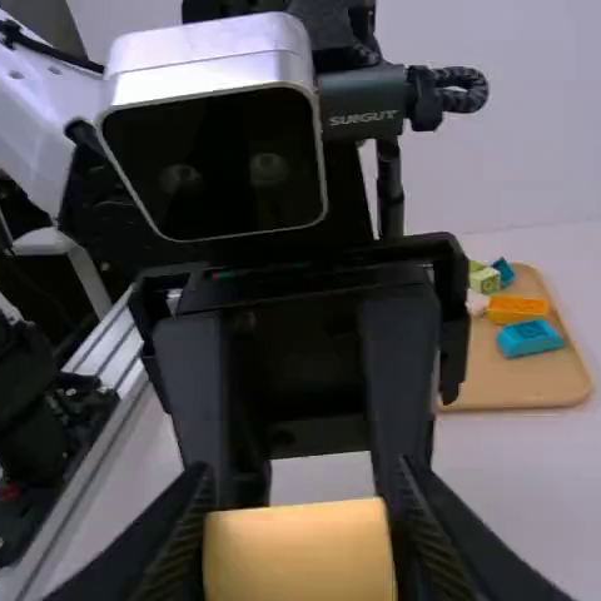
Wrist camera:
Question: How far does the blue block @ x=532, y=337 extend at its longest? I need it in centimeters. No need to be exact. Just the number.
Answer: 6

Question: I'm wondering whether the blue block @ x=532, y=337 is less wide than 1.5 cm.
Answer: No

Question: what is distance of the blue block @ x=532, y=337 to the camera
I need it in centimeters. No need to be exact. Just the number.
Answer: 53

